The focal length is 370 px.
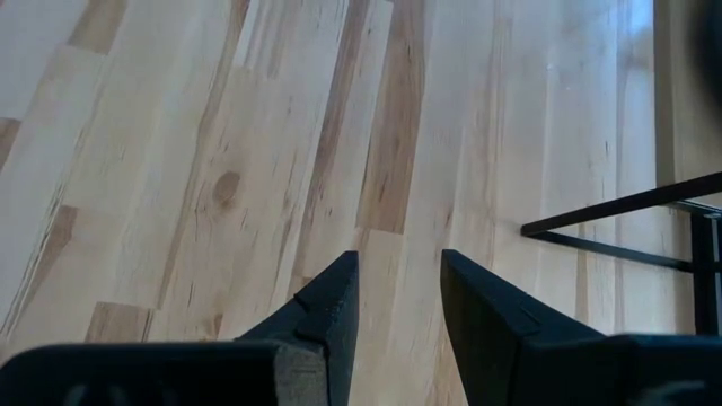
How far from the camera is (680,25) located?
0.236 metres

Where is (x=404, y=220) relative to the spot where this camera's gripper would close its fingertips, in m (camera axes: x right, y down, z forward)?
(0.022, -0.004, 0.217)

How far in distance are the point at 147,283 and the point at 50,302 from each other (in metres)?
0.063

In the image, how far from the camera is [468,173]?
13.76 inches

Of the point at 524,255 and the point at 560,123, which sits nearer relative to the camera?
the point at 524,255

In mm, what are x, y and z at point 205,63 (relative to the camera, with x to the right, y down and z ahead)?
(-140, -122, 315)

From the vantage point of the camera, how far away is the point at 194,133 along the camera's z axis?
0.302 metres

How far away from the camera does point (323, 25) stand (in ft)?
1.135

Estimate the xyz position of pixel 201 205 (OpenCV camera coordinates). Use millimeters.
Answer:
(-133, 1, 292)

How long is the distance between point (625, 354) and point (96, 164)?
0.343m

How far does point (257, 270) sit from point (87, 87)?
0.657 ft

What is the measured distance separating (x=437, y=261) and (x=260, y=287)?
152mm

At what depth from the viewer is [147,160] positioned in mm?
290

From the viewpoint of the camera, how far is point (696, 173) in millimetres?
214

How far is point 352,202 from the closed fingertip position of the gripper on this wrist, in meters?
0.213

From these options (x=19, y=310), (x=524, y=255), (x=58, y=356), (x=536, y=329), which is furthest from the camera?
(x=524, y=255)

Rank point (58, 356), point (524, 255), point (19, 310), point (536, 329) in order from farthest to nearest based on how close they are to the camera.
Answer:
point (524, 255), point (19, 310), point (536, 329), point (58, 356)

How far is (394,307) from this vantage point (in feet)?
1.018

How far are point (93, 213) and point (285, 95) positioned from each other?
17.8 cm

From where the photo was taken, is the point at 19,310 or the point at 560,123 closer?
the point at 19,310

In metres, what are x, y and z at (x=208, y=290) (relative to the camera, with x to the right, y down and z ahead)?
(-0.123, 0.066, 0.281)

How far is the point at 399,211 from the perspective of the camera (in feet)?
1.074

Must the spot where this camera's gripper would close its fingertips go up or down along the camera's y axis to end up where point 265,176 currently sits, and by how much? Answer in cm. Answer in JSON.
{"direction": "up", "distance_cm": 4.2}

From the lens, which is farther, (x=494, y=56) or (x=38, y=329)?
(x=494, y=56)

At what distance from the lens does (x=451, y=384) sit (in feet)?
1.010

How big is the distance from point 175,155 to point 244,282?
0.385 ft

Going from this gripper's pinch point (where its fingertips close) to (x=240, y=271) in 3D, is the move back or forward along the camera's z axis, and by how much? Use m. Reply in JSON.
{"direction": "forward", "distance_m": 0.180}
